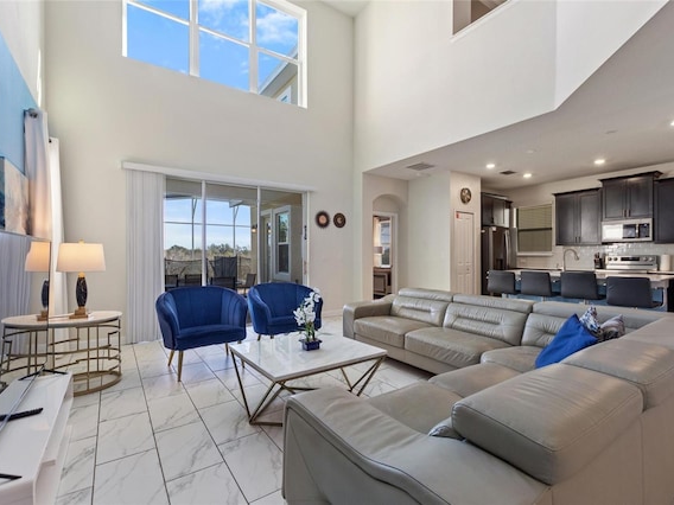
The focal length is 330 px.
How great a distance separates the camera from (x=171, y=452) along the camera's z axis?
6.77ft

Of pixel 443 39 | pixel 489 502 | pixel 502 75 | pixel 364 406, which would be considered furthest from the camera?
pixel 443 39

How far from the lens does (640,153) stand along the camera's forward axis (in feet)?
16.0

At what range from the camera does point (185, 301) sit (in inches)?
144

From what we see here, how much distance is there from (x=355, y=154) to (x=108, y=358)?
5.23 meters

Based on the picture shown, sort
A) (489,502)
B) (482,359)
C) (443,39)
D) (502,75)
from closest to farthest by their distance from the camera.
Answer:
(489,502) < (482,359) < (502,75) < (443,39)

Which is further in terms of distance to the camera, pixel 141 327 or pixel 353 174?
pixel 353 174

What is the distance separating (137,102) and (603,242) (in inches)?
312

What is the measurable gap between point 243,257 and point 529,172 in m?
5.53

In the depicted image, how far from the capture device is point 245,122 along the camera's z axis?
5530 mm

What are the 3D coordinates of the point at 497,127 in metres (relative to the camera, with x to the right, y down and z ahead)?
(2.04, -1.58, 4.07)

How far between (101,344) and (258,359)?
10.5 ft

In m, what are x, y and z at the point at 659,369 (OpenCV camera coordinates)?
(1.20, 0.43, 1.16)

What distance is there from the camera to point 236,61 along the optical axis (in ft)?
18.6

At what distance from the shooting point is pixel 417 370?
3.33m

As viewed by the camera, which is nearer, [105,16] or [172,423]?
[172,423]

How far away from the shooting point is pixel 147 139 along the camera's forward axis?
4.77 m

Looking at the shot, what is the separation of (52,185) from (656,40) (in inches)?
235

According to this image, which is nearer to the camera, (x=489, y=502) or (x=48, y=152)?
(x=489, y=502)

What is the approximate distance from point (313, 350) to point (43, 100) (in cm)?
442

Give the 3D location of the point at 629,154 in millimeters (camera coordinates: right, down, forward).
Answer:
(4589, -1534, 4942)

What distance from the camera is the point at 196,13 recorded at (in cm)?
529

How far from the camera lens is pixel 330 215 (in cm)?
640
